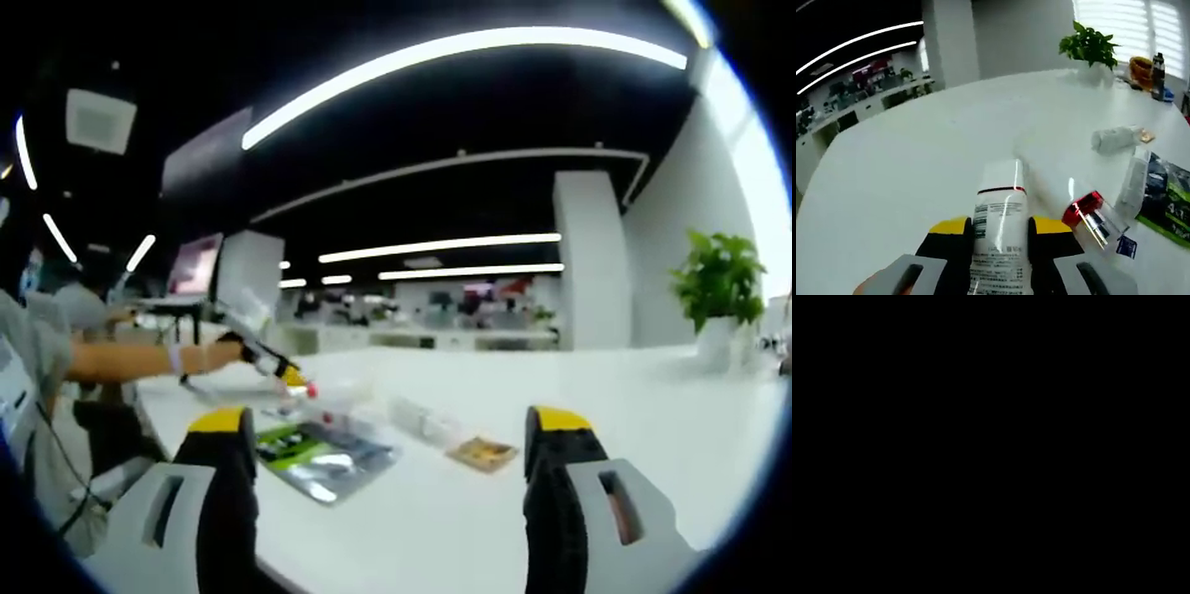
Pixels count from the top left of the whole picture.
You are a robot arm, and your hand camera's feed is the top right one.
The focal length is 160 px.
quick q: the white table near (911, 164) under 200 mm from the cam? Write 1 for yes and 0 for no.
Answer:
0
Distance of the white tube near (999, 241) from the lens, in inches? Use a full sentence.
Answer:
In camera coordinates, the white tube near (999, 241) has a depth of 3.4 in.
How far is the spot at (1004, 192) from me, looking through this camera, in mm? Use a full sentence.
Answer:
Looking through the camera, the spot at (1004, 192) is about 112 mm away.
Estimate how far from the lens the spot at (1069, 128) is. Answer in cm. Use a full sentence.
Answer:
In this image, the depth of the spot at (1069, 128) is roughly 30.1 cm.
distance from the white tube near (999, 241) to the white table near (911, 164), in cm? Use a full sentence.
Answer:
A string stretched from the white tube near (999, 241) to the white table near (911, 164) would measure 22.1 cm.
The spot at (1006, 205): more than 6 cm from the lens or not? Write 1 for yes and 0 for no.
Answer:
1
